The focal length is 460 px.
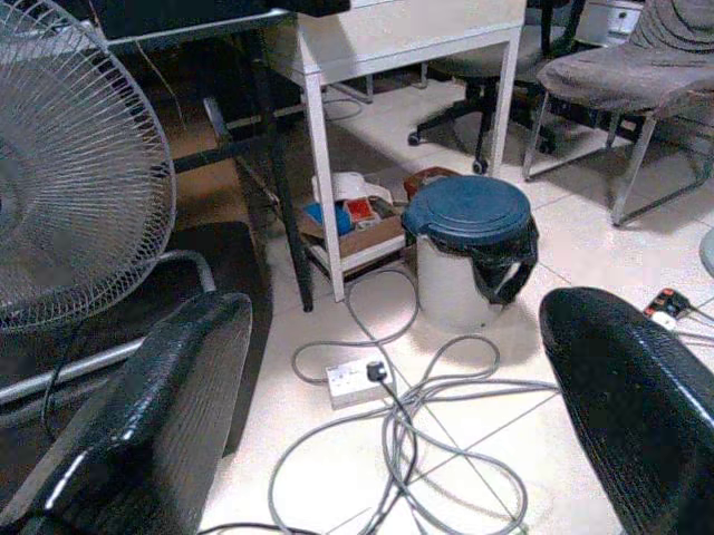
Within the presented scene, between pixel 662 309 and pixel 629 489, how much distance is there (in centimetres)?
115.4

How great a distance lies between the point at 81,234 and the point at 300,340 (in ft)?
1.934

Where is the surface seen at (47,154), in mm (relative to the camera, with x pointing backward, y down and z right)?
(-507, -125, -348)

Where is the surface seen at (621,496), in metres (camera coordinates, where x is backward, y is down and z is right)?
(-0.077, 0.039, 0.044)

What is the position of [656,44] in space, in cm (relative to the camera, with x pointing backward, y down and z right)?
(-133.5, -65.3, 86.5)

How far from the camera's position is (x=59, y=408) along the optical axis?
0.615 m

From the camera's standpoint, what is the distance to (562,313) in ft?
0.310

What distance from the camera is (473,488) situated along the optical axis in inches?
31.30

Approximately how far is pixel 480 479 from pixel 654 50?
1.256 m

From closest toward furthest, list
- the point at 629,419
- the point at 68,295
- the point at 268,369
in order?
the point at 629,419 → the point at 68,295 → the point at 268,369

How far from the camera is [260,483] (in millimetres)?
826

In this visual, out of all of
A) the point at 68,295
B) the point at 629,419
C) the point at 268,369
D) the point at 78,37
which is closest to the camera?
the point at 629,419

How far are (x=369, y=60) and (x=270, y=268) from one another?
0.634 meters

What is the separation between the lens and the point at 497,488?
2.599 feet

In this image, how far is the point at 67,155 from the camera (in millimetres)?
514

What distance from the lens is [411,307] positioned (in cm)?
112.9

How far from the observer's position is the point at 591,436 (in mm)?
84

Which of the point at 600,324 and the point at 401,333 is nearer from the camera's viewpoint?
the point at 600,324

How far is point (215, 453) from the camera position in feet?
0.263

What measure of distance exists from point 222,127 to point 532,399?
80.0cm

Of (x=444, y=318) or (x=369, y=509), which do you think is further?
(x=444, y=318)

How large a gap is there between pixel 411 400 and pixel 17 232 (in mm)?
717

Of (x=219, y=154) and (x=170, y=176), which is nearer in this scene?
(x=170, y=176)
